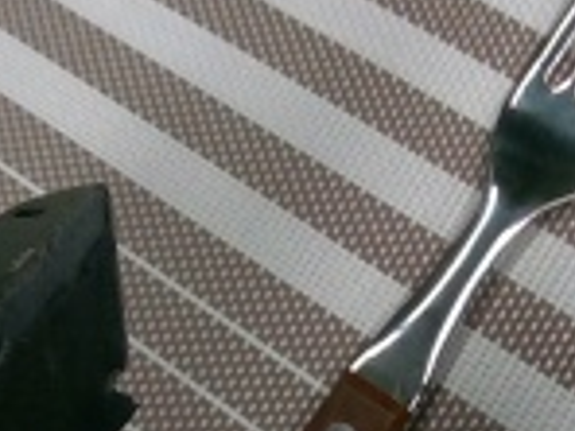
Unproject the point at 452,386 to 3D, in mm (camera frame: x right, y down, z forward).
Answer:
(29, 30, 145)

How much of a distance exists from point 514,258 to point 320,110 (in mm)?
48

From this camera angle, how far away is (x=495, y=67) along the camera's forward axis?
164 millimetres

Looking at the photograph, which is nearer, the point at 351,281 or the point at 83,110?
the point at 351,281

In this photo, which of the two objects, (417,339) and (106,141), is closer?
(417,339)

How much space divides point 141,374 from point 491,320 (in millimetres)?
65

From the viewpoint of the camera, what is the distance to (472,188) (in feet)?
0.515

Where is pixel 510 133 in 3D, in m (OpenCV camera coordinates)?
(0.042, -0.015, 0.157)

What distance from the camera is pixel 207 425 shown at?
0.152 m

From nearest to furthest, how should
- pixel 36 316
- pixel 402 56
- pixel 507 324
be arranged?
pixel 36 316 < pixel 507 324 < pixel 402 56

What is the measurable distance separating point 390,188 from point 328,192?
12 mm

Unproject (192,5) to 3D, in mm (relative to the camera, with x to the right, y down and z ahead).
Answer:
(-19, -44, 183)

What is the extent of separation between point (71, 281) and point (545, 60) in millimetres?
107

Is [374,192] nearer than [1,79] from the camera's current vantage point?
Yes

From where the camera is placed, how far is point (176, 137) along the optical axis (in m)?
0.173

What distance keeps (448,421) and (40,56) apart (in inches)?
4.48

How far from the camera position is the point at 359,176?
0.162 meters

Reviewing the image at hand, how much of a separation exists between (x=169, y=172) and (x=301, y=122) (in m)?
0.028

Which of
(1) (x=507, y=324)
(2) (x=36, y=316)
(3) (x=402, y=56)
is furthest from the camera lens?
(3) (x=402, y=56)

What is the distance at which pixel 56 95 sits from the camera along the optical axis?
0.181 metres

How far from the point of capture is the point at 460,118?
162mm

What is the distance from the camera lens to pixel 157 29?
18.2cm

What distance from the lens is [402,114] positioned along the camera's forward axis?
0.541 feet
